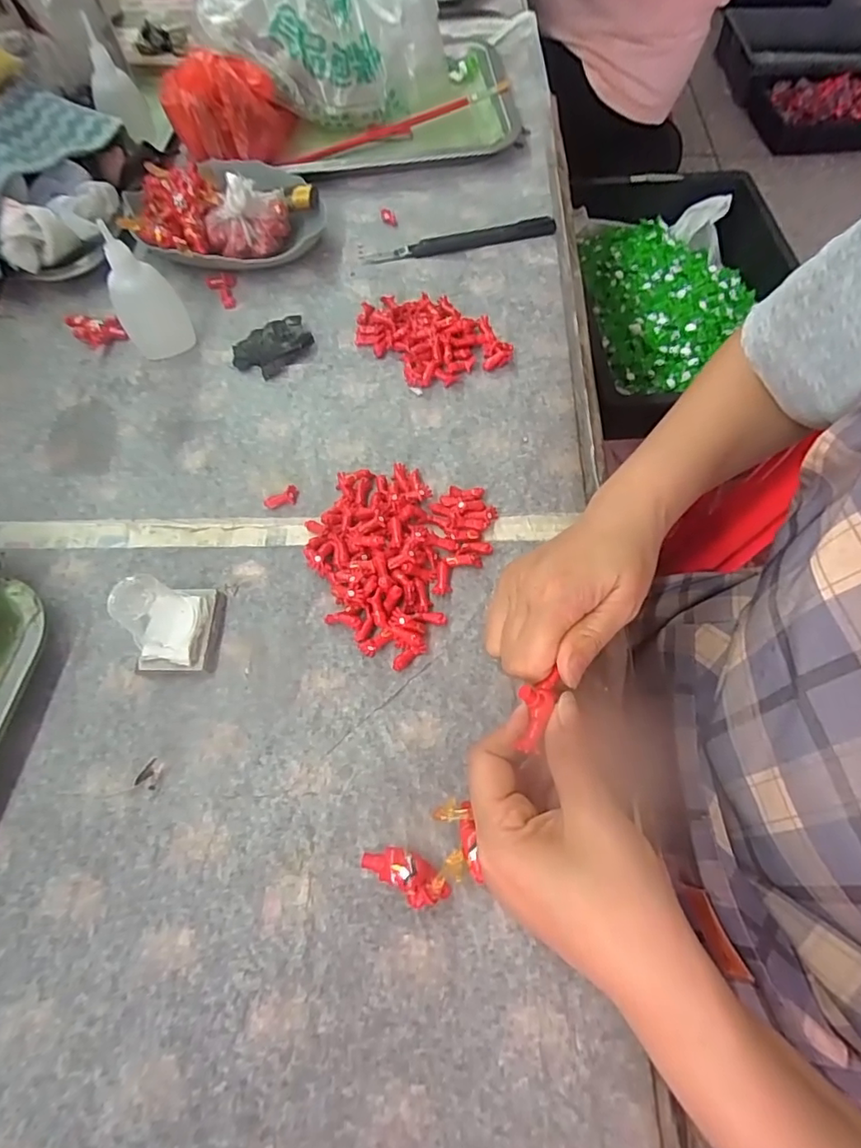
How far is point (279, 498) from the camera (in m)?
0.357
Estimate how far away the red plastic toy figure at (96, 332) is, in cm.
42.6
